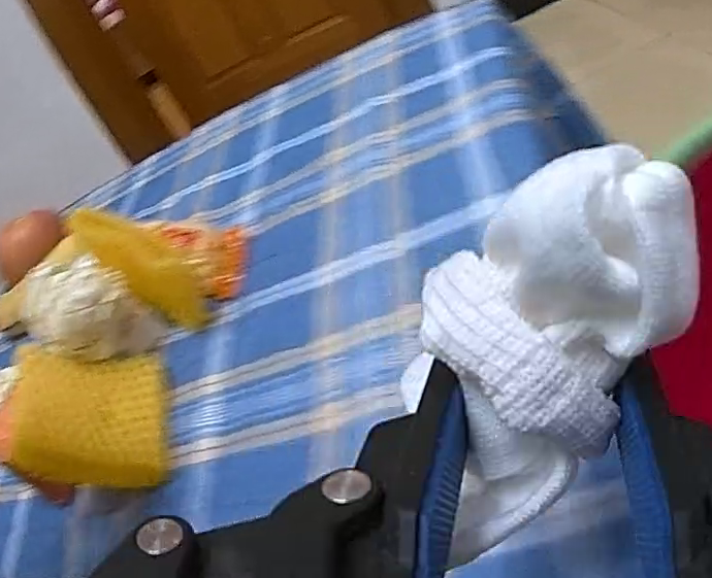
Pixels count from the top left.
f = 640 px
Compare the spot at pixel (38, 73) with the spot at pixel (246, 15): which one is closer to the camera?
It's the spot at pixel (38, 73).
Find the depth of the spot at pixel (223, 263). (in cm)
The spot at pixel (223, 263) sits about 35.5 cm away.
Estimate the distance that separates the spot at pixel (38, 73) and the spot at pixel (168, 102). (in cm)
About 61.4 cm.
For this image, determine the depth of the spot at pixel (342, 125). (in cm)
Somewhere near 41.6 cm.
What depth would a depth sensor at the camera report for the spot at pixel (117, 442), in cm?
It's roughly 27.8 cm from the lens.
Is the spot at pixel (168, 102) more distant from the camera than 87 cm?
yes
